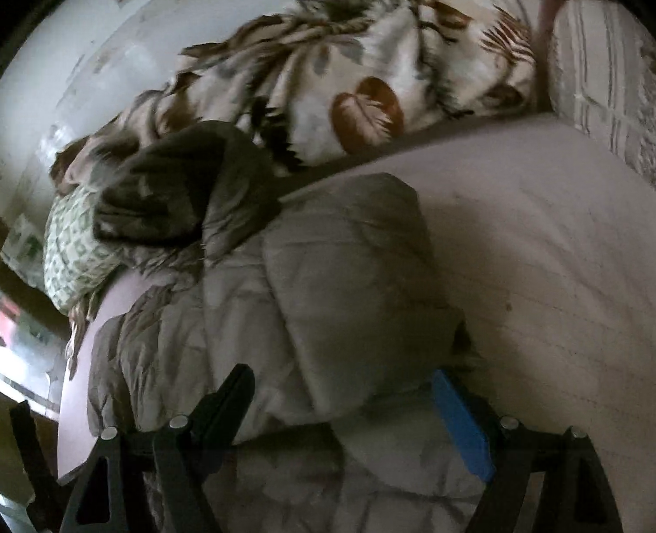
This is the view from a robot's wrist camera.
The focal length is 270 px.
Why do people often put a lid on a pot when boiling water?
The lid traps heat, so the water boils faster.
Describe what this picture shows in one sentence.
Two dark gripper arms reach toward a quilted, puffy grey garment lying on a bed, with a leaf-patterned fabric bunched up behind it.
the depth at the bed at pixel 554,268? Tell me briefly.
It's 18.3 cm away.
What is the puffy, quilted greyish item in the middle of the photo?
It looks like a padded jacket.
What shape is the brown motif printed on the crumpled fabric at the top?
Leaf-shaped
